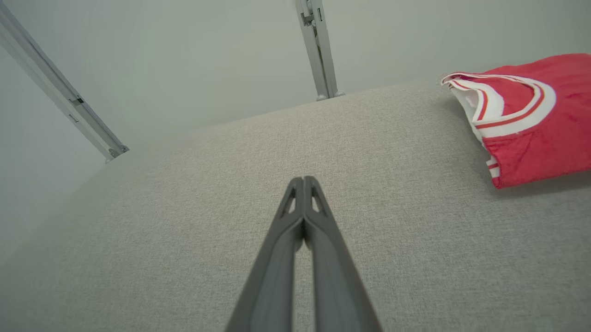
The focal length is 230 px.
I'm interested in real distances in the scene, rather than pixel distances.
measured distance the point at (530,140) to the point at (306,279):
23.2 cm.
the point at (396,109) distance to camera:
35.9 cm.
distance from the point at (396,109) to the point at (321,234):
34.4 cm.
viewer distance to the point at (485,303):
15.8 cm.
